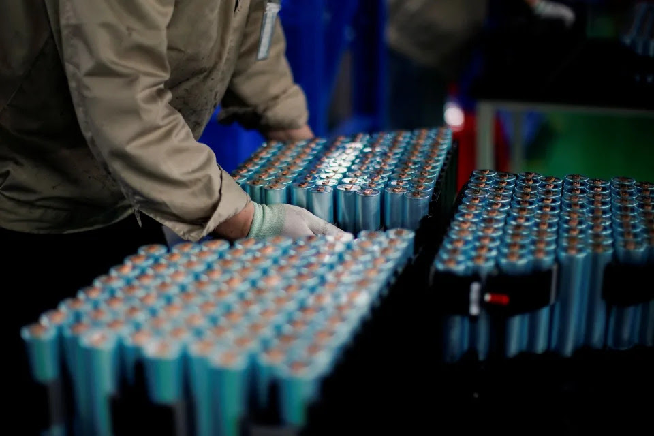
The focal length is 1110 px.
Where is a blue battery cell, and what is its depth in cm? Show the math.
Location: (570, 300)
Edge pixels: (565, 354), (578, 246)
Size in pixels = √((578 − 565)² + (354 − 246)²) = 109 px
Physical size ≈ 13.1 cm
Depth = focal length × physical size / size in pixels = 1110 × 13.1 / 109 = 133.4 cm
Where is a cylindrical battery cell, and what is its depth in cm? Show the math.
Location: (346, 207)
Edge pixels: (346, 231), (347, 184)
Size in pixels = √((347 − 346)² + (231 − 184)²) = 47 px
Physical size ≈ 6.5 cm
Depth = focal length × physical size / size in pixels = 1110 × 6.5 / 47 = 153.5 cm
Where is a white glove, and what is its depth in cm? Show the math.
Location: (287, 222)
Edge pixels: (252, 219), (342, 230)
Size in pixels = √((342 − 252)² + (230 − 219)²) = 91 px
Physical size ≈ 12.5 cm
Depth = focal length × physical size / size in pixels = 1110 × 12.5 / 91 = 152.5 cm
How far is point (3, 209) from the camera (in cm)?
163.9
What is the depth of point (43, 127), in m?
1.595
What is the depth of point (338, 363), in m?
1.167
